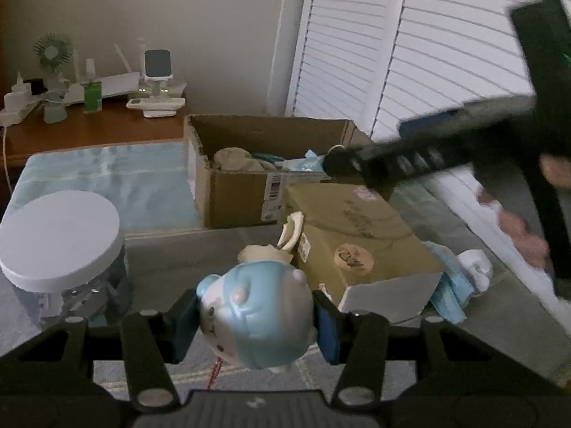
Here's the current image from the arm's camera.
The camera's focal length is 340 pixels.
Measuring in pixels up from the bottom edge of the photo, is the blue plush toy located at 258,308 at a greater height than the white lid located at 64,238? Format: JSON Answer: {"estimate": "no"}
If the blue plush toy located at 258,308 and the white lid located at 64,238 were packed into a tray keeping their left-to-right order from the photo, which end would the blue plush toy located at 258,308 go in, left or right? Format: JSON Answer: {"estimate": "right"}
Suppose the white lid located at 64,238 is centered in the frame; which way should the camera turn to center the blue plush toy located at 258,308 instead, left or right? Format: JSON Answer: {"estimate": "right"}
